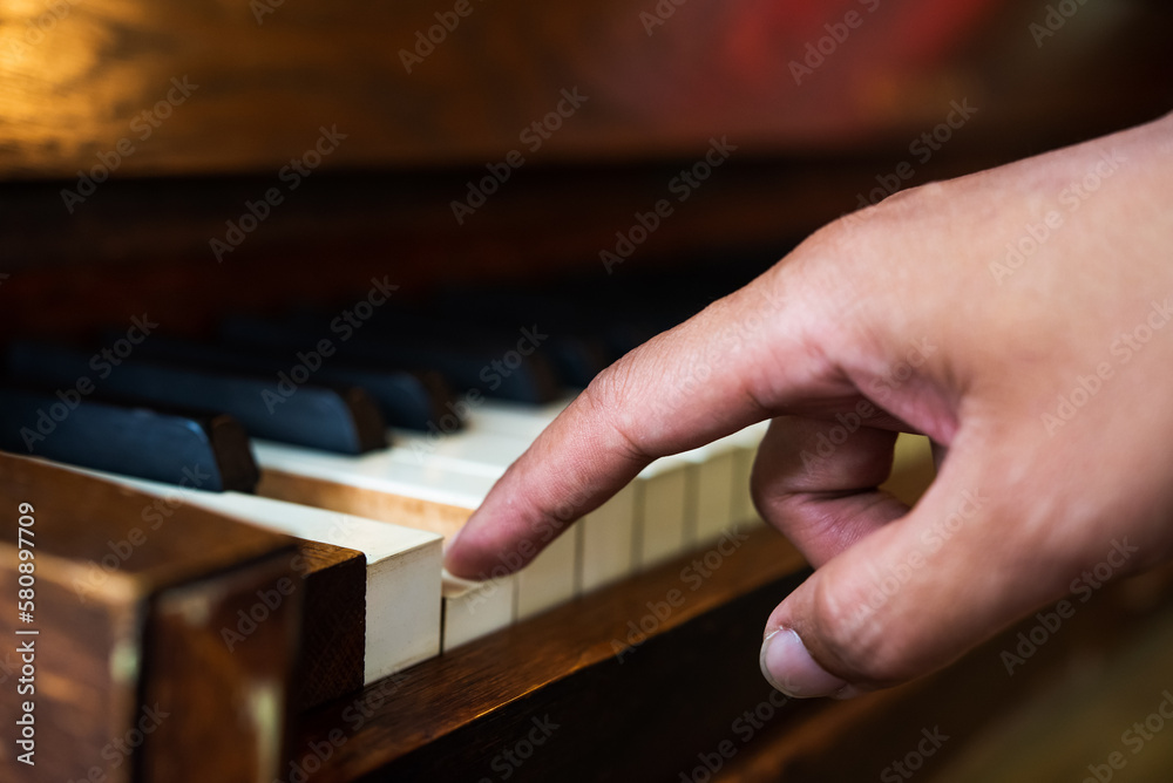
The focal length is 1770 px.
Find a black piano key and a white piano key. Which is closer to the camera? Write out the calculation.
Black piano key: at (420, 352), depth ≈ 42.9 cm
White piano key: at (382, 552), depth ≈ 28.4 cm
Depths: 28.4 < 42.9
Answer: white piano key
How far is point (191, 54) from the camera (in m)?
0.37
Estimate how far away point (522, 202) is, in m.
0.55
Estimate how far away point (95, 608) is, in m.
0.22
